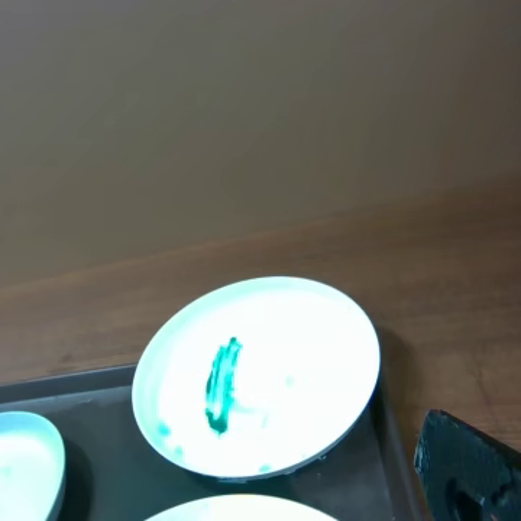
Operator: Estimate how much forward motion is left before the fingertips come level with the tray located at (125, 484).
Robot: about 0.159 metres
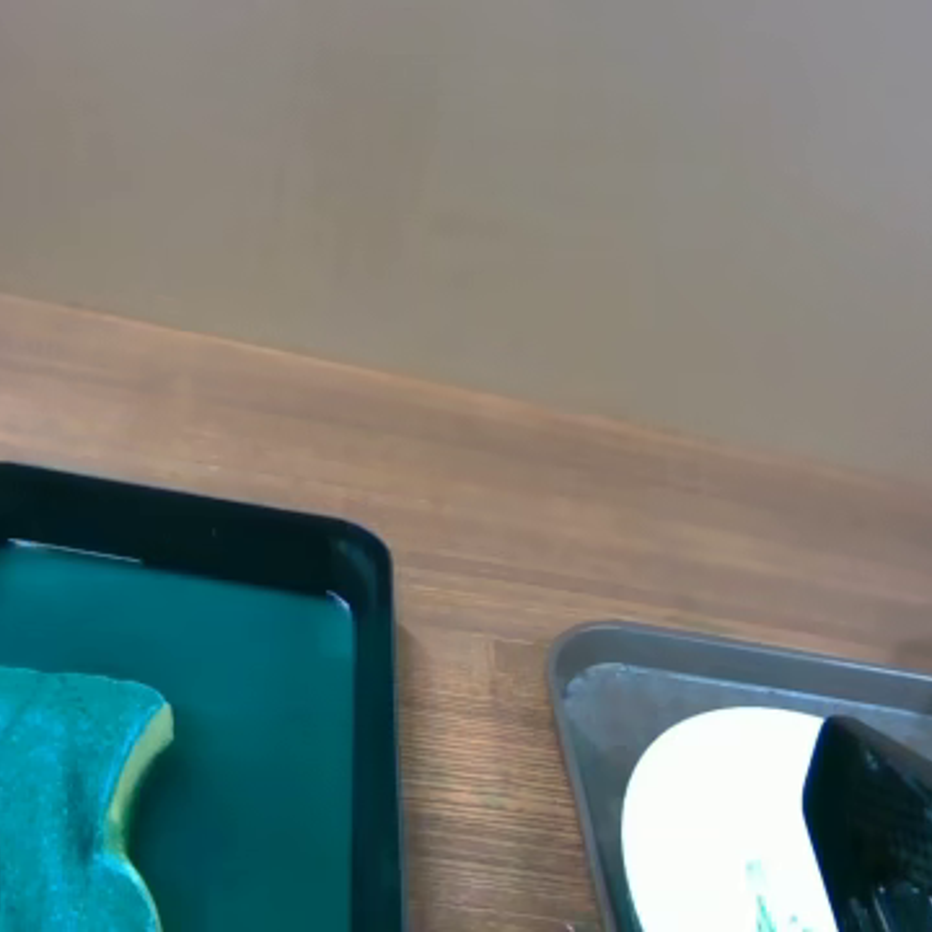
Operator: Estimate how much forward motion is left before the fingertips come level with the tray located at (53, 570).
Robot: about 0.225 metres
